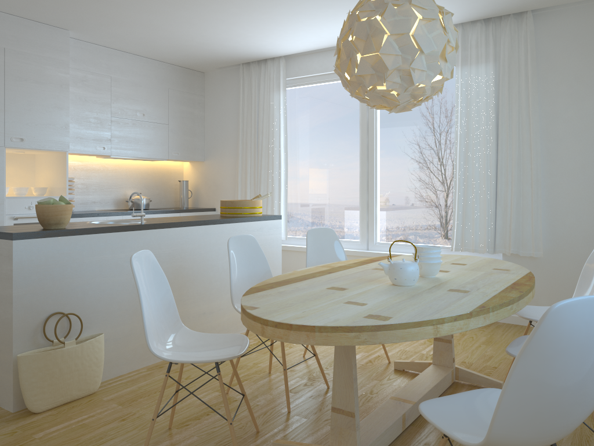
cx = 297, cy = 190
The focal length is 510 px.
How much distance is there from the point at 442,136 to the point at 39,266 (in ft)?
12.1

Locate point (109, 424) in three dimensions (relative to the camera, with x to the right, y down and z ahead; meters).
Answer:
(-0.94, 1.17, 2.58)

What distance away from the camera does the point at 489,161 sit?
4.55 meters

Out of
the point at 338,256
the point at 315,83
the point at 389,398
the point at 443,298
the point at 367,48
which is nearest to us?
the point at 443,298

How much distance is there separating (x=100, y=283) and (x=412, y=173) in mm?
3188

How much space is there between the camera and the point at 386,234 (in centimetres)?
531

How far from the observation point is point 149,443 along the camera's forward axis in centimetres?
238

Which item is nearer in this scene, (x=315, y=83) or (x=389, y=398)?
(x=389, y=398)

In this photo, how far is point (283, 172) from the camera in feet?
19.3

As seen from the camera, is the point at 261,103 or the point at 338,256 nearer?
the point at 338,256

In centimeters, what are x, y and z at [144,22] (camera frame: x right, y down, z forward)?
(-139, -153, 467)

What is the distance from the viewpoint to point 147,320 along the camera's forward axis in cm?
218

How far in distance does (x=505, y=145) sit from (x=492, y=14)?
1.14m

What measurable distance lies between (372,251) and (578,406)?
3855 mm

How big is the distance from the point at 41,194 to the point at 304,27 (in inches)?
118

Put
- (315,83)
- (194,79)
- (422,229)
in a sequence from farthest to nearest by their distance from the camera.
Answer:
(194,79) > (315,83) > (422,229)

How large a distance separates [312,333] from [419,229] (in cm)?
360

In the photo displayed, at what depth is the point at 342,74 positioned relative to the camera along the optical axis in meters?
2.62

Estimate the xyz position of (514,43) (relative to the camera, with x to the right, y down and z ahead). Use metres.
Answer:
(1.89, -1.28, 4.47)

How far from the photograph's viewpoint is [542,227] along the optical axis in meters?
4.39

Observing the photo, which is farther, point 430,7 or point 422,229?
point 422,229

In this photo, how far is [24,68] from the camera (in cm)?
455

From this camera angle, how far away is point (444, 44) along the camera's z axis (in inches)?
97.0
